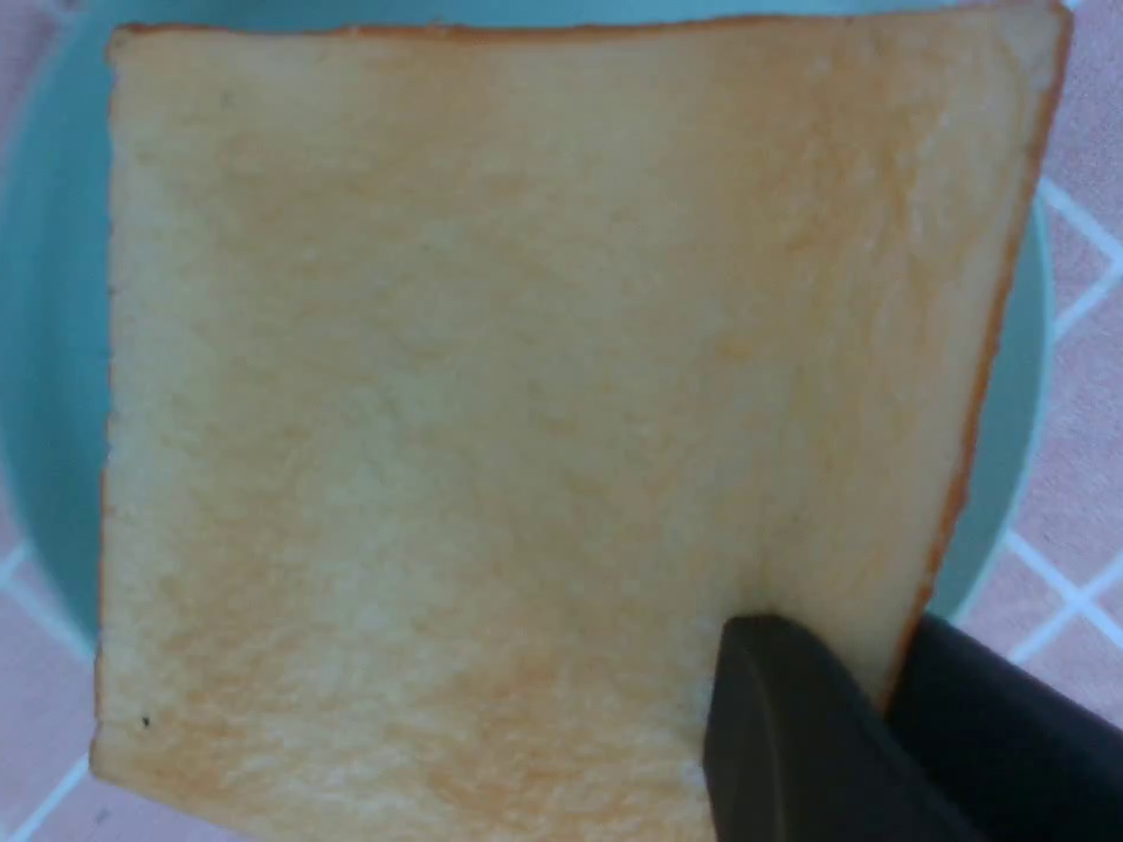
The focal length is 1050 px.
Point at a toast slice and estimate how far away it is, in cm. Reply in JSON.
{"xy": [484, 409], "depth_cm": 13.0}
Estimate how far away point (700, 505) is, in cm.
12.3
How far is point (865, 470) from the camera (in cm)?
11.4
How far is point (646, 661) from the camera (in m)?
0.127
